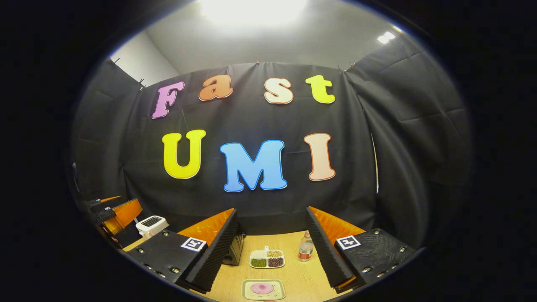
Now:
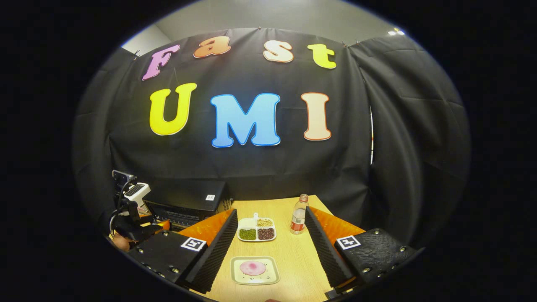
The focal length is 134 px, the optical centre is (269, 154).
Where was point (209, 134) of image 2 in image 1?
[221, 180]
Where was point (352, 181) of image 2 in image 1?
[359, 211]
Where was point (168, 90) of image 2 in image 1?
[179, 135]
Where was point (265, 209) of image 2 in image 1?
[275, 243]
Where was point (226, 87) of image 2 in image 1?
[233, 134]
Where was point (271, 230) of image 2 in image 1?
[280, 259]
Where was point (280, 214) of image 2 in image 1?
[288, 247]
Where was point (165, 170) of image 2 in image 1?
[181, 207]
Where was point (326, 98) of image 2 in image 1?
[328, 137]
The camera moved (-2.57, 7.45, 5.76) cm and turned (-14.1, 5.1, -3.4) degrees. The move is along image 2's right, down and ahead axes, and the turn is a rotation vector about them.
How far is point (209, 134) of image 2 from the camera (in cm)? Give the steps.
In image 1: (221, 180)
Lens distortion: too large to triangulate
Depth ≈ 56.6 cm
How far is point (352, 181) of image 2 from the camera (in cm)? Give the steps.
In image 1: (359, 211)
Lens distortion: too large to triangulate
Depth ≈ 66.5 cm
